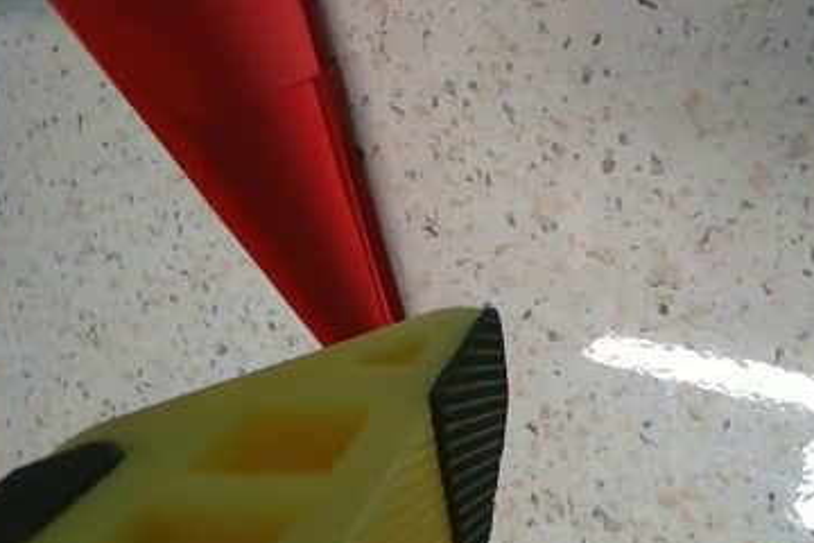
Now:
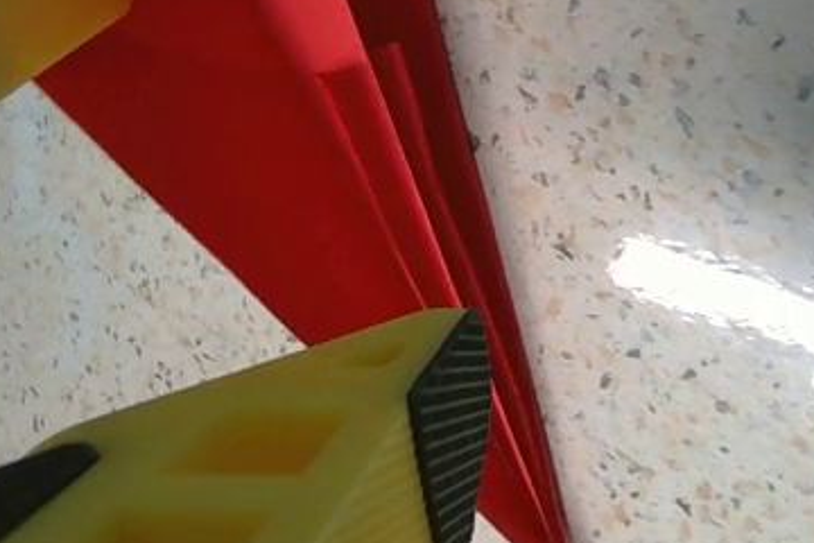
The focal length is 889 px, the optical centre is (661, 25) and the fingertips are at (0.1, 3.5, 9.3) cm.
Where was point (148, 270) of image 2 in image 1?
[95, 315]
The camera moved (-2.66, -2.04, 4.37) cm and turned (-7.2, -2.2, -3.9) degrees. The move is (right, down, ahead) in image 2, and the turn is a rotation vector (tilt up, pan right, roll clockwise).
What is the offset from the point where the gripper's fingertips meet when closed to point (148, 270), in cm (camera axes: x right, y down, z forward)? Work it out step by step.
In image 1: (95, 315)
Lens distortion: small
With the camera's turn undone = (95, 315) rotated by (7.2, 2.2, 3.9) degrees = (144, 155)
Shift in y = 155 - 270 = -115 px
Pixels from centre = 155 - 25 = 130 px
Depth = (focal length * move down - pixels from centre * move ahead) / shift = (889 * (-2.04) - 130 * 4.37) / (-115) = (-1813.56 - 568.1) / (-115) = -2381.66 / (-115) = 20.7 cm
Right of the camera ≈ -12.1 cm
Down from the camera ≈ 5.8 cm
From the fingertips = (right, down, depth) - fingertips = (-12.1, 5.8, 20.7) - (0.1, 3.5, 9.3) = (-12.2, 2.3, 11.4) cm
Would the fingertips close on that exact spot? no
